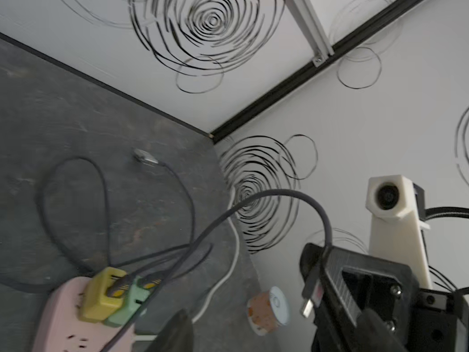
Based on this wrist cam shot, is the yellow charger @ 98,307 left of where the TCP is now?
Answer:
Yes.
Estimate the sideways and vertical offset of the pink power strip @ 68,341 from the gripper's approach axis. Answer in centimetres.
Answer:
21.2 cm to the left; 21.4 cm down.
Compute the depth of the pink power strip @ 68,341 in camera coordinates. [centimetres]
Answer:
30.7 cm.
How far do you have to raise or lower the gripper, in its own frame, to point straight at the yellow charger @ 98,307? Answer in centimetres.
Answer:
19.1 cm down.
